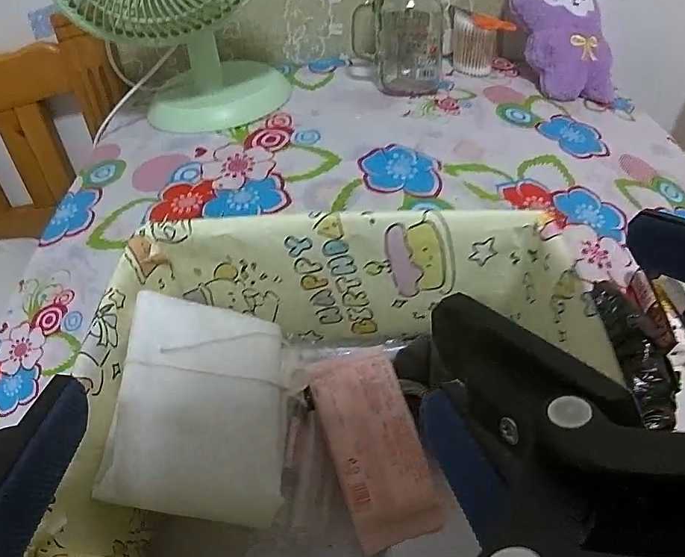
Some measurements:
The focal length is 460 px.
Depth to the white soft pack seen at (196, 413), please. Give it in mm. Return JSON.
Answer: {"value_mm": 154}
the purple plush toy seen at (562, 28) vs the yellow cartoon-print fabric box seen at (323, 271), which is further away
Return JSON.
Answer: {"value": "purple plush toy"}
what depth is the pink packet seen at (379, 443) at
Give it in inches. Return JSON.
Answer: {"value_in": 7.7}
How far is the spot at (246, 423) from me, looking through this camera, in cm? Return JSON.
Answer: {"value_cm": 16.3}
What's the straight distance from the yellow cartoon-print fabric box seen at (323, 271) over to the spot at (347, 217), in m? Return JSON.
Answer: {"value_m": 0.029}
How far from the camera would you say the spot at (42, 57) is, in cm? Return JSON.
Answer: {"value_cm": 47.5}
